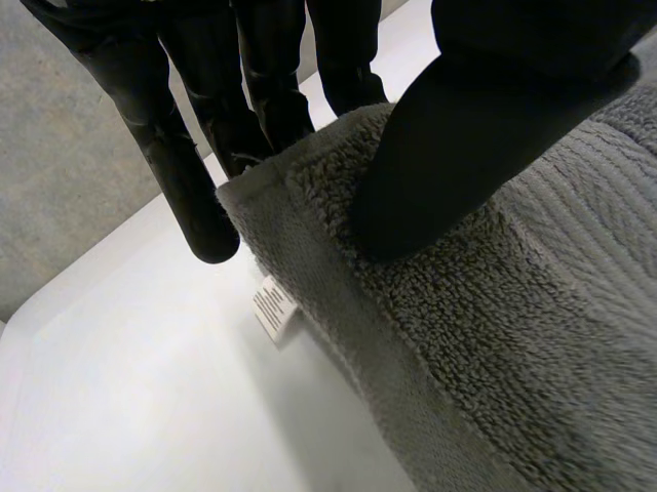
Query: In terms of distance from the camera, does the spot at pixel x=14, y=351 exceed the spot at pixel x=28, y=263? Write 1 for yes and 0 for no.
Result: 0
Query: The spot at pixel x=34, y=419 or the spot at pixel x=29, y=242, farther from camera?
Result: The spot at pixel x=29, y=242 is deeper.
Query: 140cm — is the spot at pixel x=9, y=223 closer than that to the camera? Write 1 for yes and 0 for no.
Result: 1
